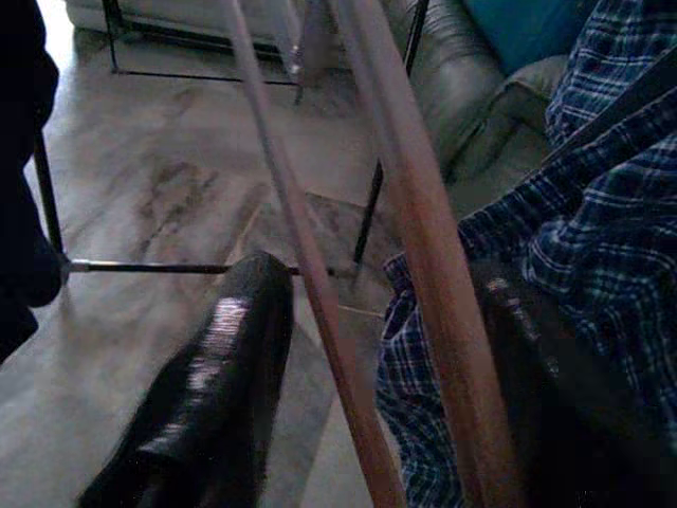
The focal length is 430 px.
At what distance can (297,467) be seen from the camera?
0.691 m

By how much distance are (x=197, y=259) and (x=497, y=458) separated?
85.8 cm

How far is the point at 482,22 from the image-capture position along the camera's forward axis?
0.842m

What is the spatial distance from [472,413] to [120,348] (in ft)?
2.564

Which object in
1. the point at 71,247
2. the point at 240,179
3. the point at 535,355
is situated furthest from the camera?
the point at 240,179

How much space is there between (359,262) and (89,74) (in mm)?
844

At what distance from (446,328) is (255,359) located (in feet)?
0.102

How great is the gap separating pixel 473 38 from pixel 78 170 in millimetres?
861

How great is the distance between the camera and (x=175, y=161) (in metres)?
1.006

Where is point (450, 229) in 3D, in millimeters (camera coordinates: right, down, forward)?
(19, -3, 72)

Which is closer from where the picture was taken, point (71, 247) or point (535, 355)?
point (535, 355)

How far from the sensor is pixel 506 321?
7.2cm

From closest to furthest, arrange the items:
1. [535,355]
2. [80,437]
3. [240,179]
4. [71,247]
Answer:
[535,355], [80,437], [71,247], [240,179]

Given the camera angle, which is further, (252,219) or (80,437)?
(252,219)

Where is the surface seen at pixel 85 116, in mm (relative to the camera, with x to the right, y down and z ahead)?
(-596, -310, 1005)

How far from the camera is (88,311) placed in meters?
0.752

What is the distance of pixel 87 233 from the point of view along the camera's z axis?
2.752ft

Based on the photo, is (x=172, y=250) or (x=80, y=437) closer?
(x=80, y=437)

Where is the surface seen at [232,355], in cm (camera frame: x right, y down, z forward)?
(-1.5, 1.5, 6.2)

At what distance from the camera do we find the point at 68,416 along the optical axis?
65.2cm

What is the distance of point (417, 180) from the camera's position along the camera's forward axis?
0.072 metres

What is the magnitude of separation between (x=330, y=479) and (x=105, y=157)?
2.670ft

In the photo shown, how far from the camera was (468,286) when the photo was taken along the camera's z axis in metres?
0.072
